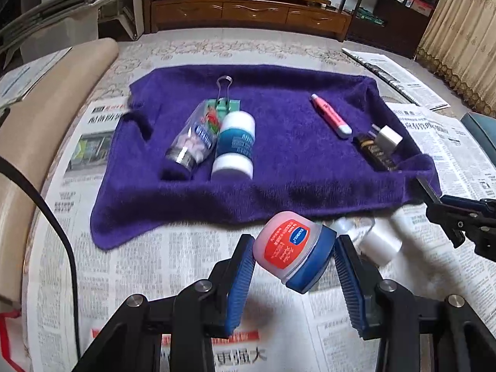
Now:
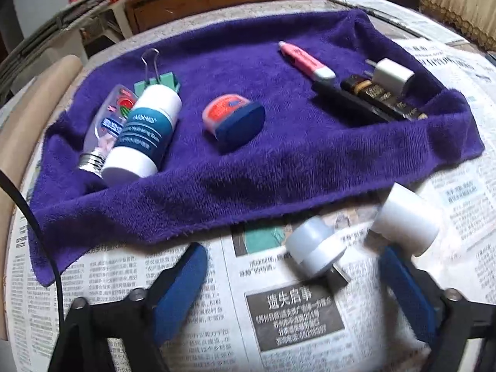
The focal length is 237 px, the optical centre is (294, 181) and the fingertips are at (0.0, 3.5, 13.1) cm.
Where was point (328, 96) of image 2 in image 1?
[345, 146]
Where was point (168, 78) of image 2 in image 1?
[236, 104]
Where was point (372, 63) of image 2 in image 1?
[377, 128]
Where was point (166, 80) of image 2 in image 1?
[234, 105]
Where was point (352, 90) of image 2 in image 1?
[359, 145]
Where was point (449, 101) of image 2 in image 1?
[421, 162]
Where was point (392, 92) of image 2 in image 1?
[385, 151]
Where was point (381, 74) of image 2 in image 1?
[381, 138]
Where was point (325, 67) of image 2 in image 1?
[346, 125]
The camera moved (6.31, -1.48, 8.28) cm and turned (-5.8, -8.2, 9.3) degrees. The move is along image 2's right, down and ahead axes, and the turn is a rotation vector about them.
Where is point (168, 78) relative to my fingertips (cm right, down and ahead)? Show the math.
Match in image 1: (236, 104)
Lens distortion: too large to triangulate
Depth by eye ≈ 17.1 cm
Right of the camera ≈ -11.0 cm
Down from the camera ≈ -9.0 cm
Offset = (right, down, depth) − fingertips = (-11.0, -9.0, 17.1) − (0.0, 3.5, 13.1) = (-11.0, -12.5, 4.0) cm
If I closed now, would that point be between the fingertips? no
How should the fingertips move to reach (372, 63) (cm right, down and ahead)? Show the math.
Match in image 1: (377, 128)
Lens distortion: too large to triangulate
Depth by eye ≈ 20.1 cm
Right of the camera ≈ 7.6 cm
Down from the camera ≈ -11.5 cm
Offset = (right, down, depth) − fingertips = (7.6, -11.5, 20.1) − (0.0, 3.5, 13.1) = (7.6, -15.0, 7.0) cm
If I closed now, would that point be between the fingertips? no
